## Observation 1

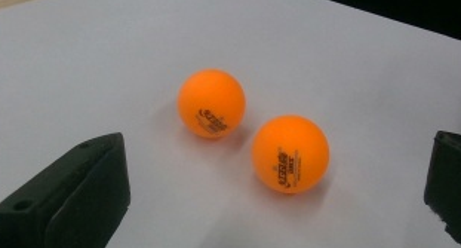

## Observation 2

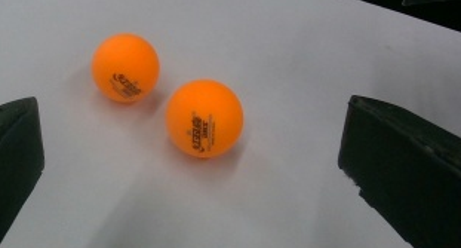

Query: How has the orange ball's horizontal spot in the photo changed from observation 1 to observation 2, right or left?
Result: left
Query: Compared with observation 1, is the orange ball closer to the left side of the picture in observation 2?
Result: yes
